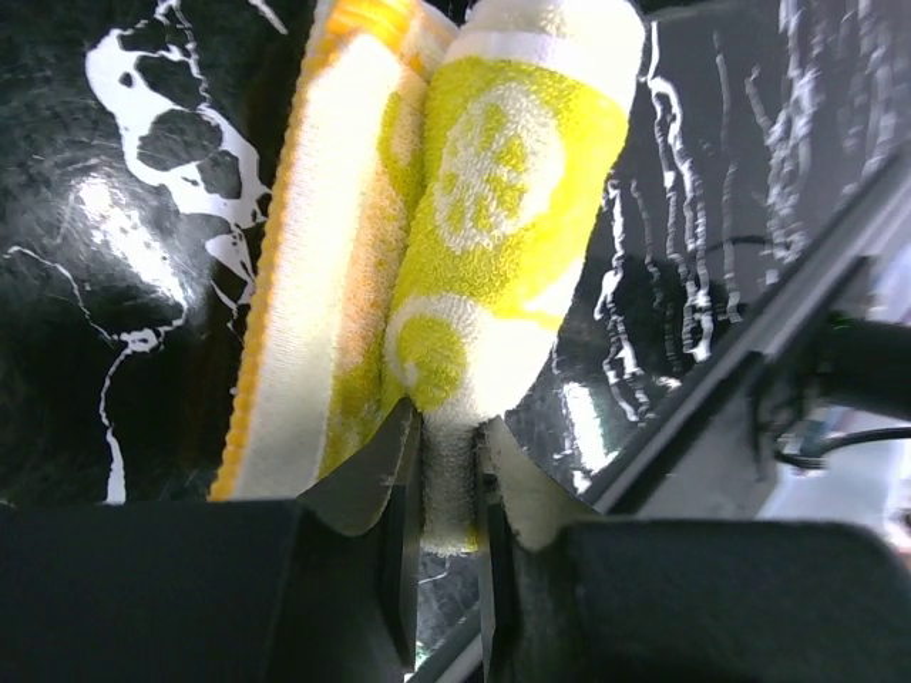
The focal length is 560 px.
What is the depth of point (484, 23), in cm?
11.6
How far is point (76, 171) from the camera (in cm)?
10.6
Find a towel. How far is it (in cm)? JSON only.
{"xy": [533, 88], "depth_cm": 10.9}
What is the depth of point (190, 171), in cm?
11.9
